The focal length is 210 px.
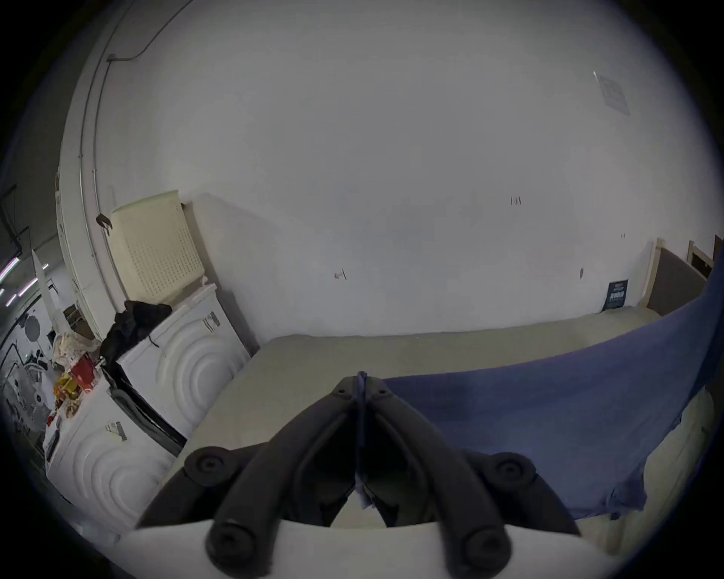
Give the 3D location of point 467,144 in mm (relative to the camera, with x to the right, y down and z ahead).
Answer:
(312, -434, 489)

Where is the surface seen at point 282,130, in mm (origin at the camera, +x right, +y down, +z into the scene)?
(-282, -560, 578)

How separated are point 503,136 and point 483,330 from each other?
0.68 metres

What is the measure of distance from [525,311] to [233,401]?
3.797 ft

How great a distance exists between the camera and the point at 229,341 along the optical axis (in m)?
0.89

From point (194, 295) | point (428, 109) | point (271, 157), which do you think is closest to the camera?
point (428, 109)

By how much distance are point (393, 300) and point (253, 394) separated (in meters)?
0.63

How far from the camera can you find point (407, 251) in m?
0.69

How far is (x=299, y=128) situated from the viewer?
0.57 m

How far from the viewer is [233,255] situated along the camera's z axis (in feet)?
2.88

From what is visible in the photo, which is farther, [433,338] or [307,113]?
[433,338]

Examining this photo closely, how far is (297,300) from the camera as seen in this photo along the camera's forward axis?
2.969ft

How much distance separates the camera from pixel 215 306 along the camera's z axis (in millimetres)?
832

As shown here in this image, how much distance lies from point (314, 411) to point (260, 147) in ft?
2.86

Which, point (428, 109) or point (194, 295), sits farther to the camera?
point (194, 295)

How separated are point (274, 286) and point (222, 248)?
1.094ft

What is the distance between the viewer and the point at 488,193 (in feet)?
1.78

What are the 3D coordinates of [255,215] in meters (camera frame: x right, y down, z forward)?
(-0.430, -0.302, 0.756)

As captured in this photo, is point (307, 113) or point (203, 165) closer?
point (307, 113)

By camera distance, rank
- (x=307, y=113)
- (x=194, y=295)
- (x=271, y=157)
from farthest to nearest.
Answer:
1. (x=194, y=295)
2. (x=271, y=157)
3. (x=307, y=113)

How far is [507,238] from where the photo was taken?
58.8cm

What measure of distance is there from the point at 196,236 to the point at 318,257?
2.408 feet

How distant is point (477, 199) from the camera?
560 millimetres
